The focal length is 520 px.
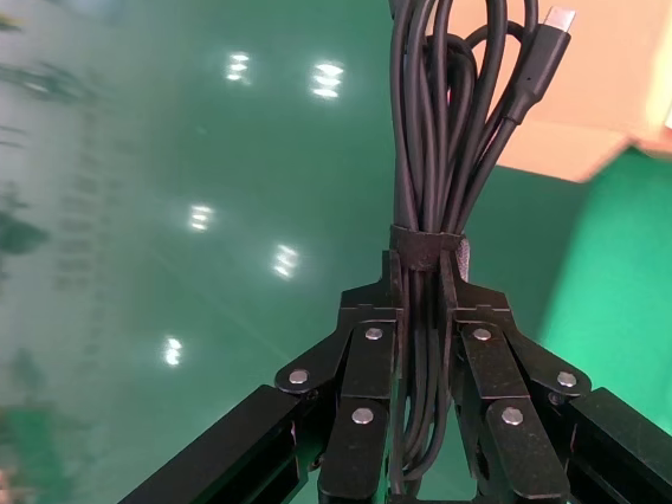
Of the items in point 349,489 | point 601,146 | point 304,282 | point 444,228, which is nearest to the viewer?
point 349,489

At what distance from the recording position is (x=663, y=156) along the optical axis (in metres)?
0.369

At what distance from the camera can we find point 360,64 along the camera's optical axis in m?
0.591

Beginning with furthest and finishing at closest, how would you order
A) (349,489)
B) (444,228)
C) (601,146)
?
1. (601,146)
2. (444,228)
3. (349,489)

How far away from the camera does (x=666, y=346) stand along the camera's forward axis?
37.4cm

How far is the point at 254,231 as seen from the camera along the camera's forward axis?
27.63 inches

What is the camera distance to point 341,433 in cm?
9.0

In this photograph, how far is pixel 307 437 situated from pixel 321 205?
1.714 feet

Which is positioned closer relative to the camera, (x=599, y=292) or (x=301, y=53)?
(x=599, y=292)

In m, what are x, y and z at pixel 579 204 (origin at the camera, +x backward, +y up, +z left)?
(-0.425, 0.042, -0.210)

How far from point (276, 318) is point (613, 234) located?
0.407m

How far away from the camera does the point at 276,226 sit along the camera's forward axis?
67.2 cm

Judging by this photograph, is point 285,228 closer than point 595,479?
No

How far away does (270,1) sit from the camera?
71.4 cm

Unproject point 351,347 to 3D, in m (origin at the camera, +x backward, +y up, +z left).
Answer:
(-0.117, -0.022, -0.004)

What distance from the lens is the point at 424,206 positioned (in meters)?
0.152

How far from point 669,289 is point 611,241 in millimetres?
58

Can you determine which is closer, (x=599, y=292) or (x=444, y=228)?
(x=444, y=228)

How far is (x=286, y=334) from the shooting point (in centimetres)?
64.1

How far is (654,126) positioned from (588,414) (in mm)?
353

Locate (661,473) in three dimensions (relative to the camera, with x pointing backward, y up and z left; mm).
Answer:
(-77, -36, -53)

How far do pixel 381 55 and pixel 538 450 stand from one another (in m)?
0.548

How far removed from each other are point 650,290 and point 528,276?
0.103 metres
